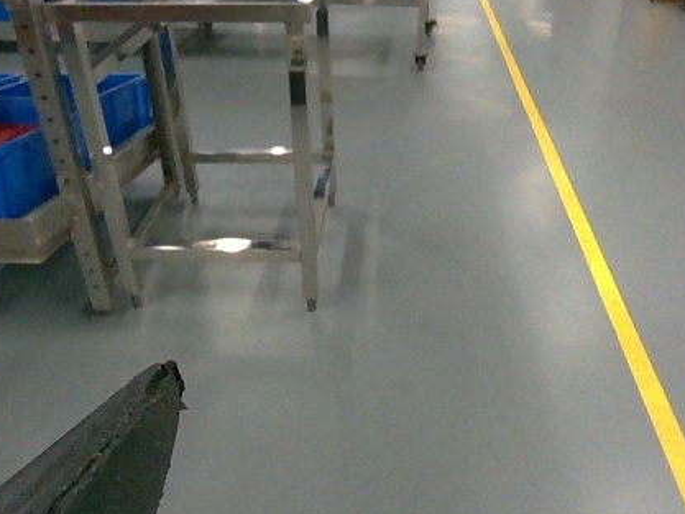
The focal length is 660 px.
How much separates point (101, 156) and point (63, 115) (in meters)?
0.128

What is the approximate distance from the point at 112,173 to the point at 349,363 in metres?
0.707

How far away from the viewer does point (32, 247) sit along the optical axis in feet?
4.793

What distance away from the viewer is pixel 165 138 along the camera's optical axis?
2117mm

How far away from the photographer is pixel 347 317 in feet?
5.566

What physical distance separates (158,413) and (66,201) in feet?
5.163

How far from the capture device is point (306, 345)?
1614mm

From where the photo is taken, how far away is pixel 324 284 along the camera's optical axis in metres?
1.823

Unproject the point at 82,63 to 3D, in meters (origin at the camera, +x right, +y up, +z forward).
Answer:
(-0.540, 0.406, 1.397)

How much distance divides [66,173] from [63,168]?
1.3 centimetres

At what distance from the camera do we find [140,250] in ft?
5.460

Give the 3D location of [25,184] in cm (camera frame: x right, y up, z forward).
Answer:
(-69.7, 16.1, 149.3)

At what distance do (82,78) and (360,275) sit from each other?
860mm

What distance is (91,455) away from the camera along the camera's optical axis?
0.260 ft

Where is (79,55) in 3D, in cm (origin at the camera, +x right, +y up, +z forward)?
(-54.3, 42.0, 138.6)

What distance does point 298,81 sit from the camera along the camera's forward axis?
1380 millimetres

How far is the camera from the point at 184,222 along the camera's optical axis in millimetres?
2150
